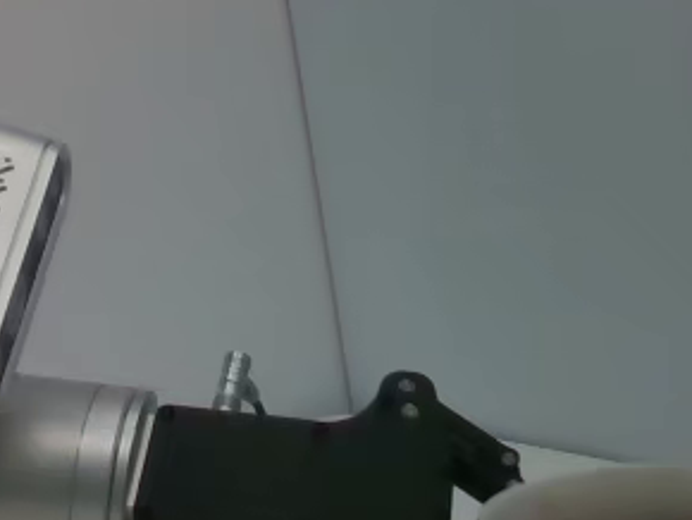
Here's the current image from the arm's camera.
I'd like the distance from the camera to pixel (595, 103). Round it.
0.73 meters, roughly.
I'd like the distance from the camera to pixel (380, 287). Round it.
0.94 meters, roughly.
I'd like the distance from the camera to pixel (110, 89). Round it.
0.92 meters, roughly.
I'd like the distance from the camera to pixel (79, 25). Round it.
0.91 meters, roughly.
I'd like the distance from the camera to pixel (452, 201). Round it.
0.85 meters, roughly.
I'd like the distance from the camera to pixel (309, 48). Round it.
0.96 meters, roughly.
